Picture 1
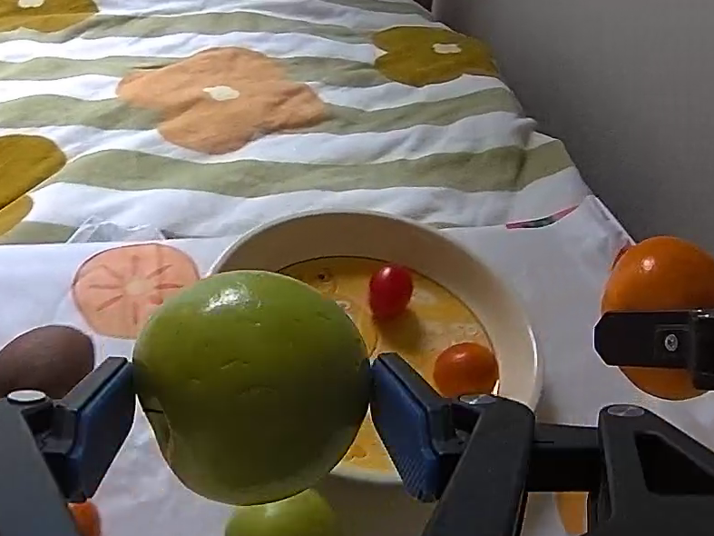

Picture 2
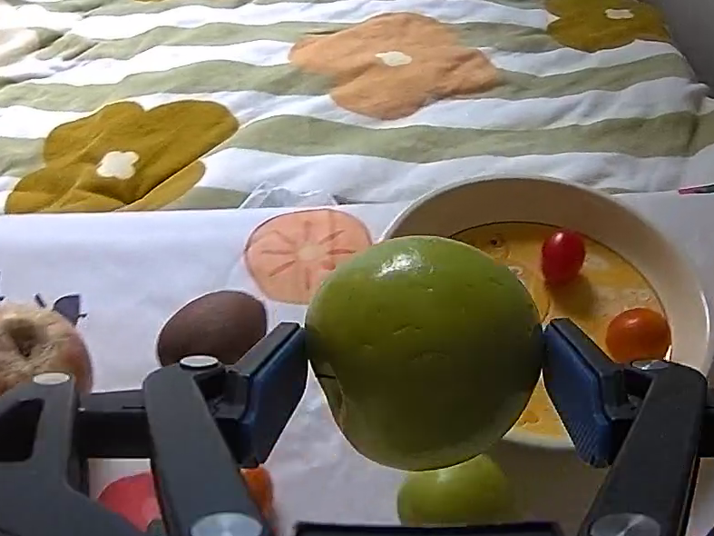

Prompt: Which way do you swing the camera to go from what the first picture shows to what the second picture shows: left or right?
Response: left

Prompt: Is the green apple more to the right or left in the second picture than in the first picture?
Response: right

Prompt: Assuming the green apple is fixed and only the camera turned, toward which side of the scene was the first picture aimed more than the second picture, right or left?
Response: right

